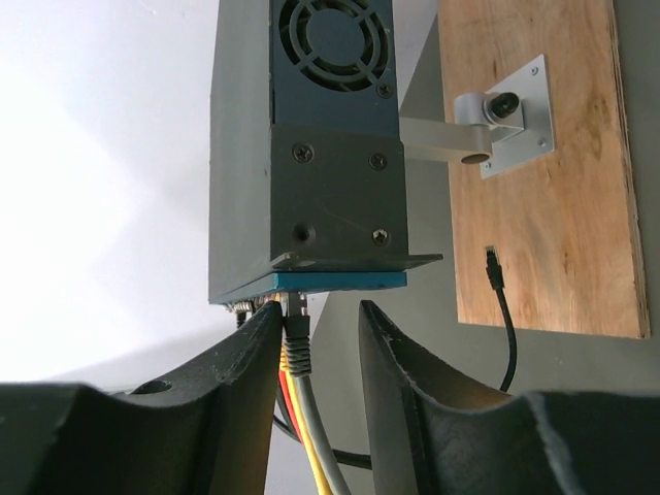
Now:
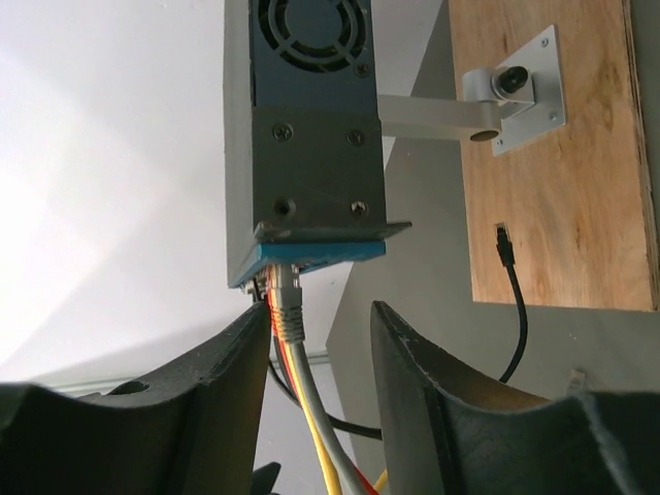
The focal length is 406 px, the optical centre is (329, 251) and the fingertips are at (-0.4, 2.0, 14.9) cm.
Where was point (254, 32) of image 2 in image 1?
[274, 45]
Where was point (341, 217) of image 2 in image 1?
[363, 245]
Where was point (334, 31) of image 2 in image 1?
[357, 49]
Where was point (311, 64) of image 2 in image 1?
[333, 82]
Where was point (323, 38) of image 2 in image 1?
[345, 56]
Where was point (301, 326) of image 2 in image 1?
[308, 358]
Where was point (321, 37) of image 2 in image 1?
[343, 54]
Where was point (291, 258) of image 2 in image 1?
[308, 288]
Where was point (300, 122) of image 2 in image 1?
[321, 143]
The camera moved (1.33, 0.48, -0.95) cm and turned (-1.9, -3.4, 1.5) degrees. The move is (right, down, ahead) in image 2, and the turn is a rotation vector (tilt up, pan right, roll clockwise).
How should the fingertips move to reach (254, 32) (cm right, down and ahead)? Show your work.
In image 1: (274, 45)
Lens distortion: small
Without the rotation = (274, 45) rotated by (1.9, 3.4, -1.5) degrees = (292, 30)
Parallax in x = 292 − 254 = 38 px
Pixels from centre = 292 − 329 = -37 px
Depth = (focal length × move right − pixels from centre × move ahead) ÷ parallax = (406 × 1.33 − (-37) × (-0.95)) ÷ 38 = (539.98 − 35.15) ÷ 38 = 504.83 ÷ 38 = 13.3 cm
Right of the camera = (x − centre x) × depth ÷ focal length = (254 − 329) × 13.3 ÷ 406 = -2.5 cm
Down from the camera = (y − centre y) × depth ÷ focal length = (32 − 251) × 13.3 ÷ 406 = -7.2 cm
Offset = (right, down, depth) − fingertips = (-2.5, -7.2, 13.3) − (-0.4, 2.0, 14.9) = (-2.1, -9.2, -1.6) cm
If I closed now, would that point be between the fingertips? no
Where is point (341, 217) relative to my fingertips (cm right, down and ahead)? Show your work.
In image 1: (363, 245)
Lens distortion: small
Without the rotation = (363, 245) rotated by (1.9, 3.4, -1.5) degrees = (387, 230)
Parallax in x = 387 − 341 = 46 px
Pixels from centre = 387 − 329 = 58 px
Depth = (focal length × move right − pixels from centre × move ahead) ÷ parallax = (406 × 1.33 − 58 × (-0.95)) ÷ 46 = (539.98 − (-55.1)) ÷ 46 = 595.08 ÷ 46 = 12.9 cm
Right of the camera = (x − centre x) × depth ÷ focal length = (341 − 329) × 12.9 ÷ 406 = 0.4 cm
Down from the camera = (y − centre y) × depth ÷ focal length = (217 − 251) × 12.9 ÷ 406 = -1.1 cm
Offset = (right, down, depth) − fingertips = (0.4, -1.1, 12.9) − (-0.4, 2.0, 14.9) = (0.8, -3.1, -2.0) cm
If I closed now, would that point be between the fingertips? no
